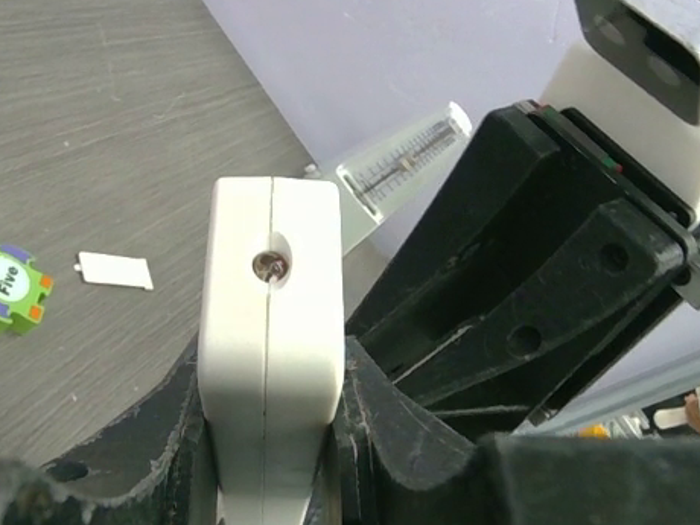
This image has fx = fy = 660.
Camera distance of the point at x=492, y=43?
771 mm
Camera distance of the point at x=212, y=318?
90 mm
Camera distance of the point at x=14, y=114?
470 mm
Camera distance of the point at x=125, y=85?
598 mm
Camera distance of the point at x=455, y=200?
202 mm
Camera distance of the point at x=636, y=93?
183 mm
